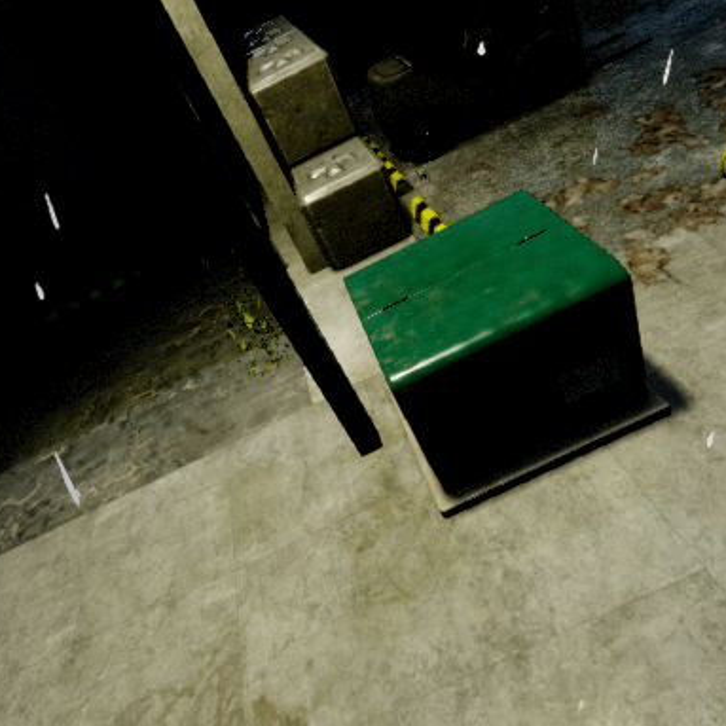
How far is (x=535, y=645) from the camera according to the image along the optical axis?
2.99 metres

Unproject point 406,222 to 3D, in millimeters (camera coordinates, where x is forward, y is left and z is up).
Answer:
(6836, -494, 1587)

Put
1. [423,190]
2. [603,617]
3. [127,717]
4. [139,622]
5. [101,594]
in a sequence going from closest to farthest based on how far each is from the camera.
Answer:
1. [603,617]
2. [127,717]
3. [139,622]
4. [101,594]
5. [423,190]

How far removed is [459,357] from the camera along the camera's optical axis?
3.15 meters

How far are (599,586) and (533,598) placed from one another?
13.3 inches

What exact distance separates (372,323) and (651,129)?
4.66m

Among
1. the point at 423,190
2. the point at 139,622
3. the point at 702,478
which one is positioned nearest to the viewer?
the point at 702,478

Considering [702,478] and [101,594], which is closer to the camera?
[702,478]

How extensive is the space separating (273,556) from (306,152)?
15.9ft

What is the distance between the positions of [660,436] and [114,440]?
575 cm

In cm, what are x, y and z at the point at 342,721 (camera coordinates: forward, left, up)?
(309, 11, -182)

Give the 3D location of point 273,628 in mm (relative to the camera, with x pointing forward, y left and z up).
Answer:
(3637, 532, -1585)

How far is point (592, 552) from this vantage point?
321 cm

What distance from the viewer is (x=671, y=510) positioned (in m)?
3.20

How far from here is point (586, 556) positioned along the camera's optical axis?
3208 millimetres

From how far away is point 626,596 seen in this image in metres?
2.99

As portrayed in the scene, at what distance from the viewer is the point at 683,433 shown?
3.51 metres

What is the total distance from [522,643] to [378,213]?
4770 mm

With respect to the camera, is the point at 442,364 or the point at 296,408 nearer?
the point at 442,364

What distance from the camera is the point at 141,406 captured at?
24.1 ft

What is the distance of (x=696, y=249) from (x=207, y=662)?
4464 millimetres

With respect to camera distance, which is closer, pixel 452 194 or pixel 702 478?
pixel 702 478

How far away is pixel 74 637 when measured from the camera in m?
4.20
